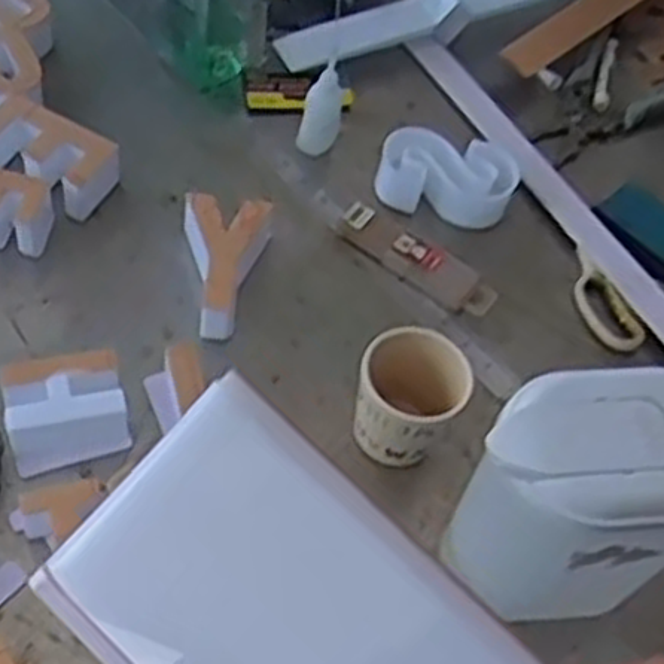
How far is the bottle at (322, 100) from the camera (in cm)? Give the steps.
Edges: (335, 57), (312, 157)
Actual span ≈ 8.8 cm
Span in the image = √((335 − 312)² + (157 − 57)²) = 103 px
Focal length ≈ 1030 px
Distance = focal length × actual span ÷ span in the image = 1030 × 8.8 ÷ 103 = 88.0 cm
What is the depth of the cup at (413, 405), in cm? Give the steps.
Edges: (409, 326), (409, 466)
Actual span ≈ 9.9 cm
Span in the image = 466 − 326 = 140 px
Distance = focal length × actual span ÷ span in the image = 1030 × 9.9 ÷ 140 = 72.8 cm
